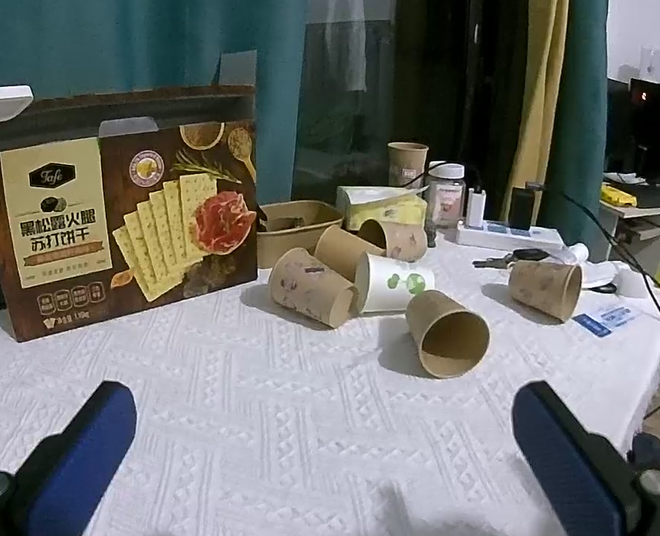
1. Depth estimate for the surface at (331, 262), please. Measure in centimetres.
58.7 cm
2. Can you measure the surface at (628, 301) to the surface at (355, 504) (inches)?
20.6 in
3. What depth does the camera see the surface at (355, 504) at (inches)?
11.7 in
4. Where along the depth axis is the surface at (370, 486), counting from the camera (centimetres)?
31.4 cm
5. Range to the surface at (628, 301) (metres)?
0.578 m
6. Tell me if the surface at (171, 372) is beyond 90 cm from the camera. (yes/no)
No
